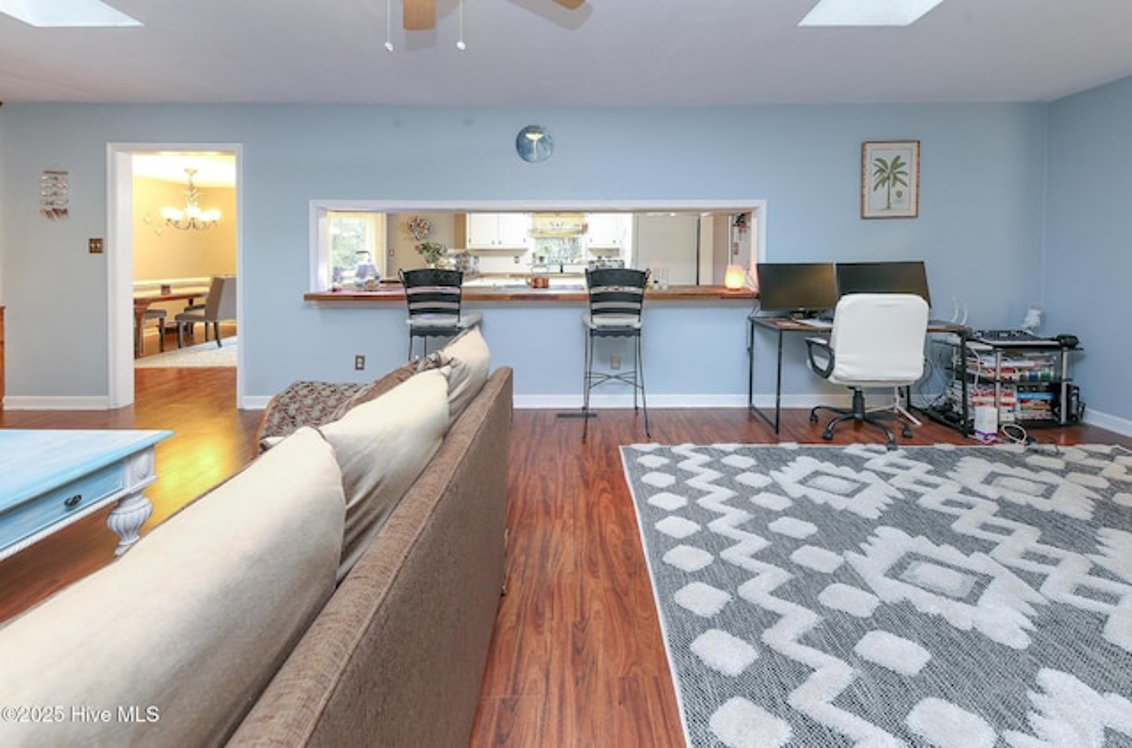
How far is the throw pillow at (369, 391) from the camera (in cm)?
183.7
